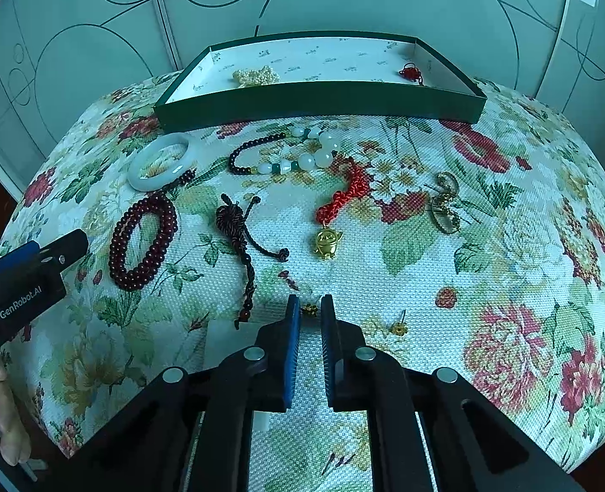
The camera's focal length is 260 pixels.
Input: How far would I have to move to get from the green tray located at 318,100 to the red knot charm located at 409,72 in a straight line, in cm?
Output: About 15cm, straight-line.
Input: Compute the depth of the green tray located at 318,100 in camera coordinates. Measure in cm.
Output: Approximately 20cm.
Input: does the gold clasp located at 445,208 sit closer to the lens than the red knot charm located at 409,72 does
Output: yes
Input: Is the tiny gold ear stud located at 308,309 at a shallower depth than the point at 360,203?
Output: yes
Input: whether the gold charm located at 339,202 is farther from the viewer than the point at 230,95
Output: no
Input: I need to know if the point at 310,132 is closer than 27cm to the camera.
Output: yes
